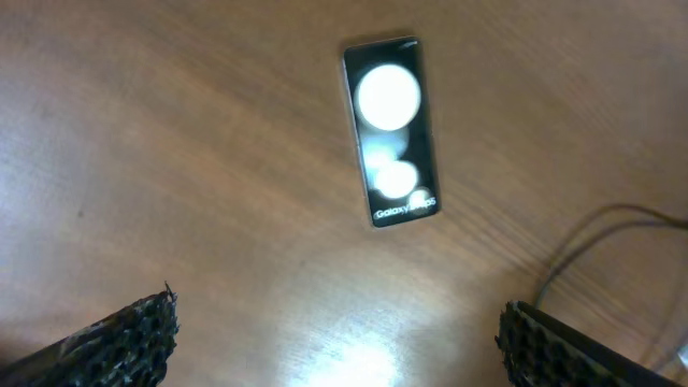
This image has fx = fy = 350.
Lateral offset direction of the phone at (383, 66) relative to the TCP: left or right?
Right.
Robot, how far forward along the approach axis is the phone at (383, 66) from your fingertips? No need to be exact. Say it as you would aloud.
Twenty-six centimetres.
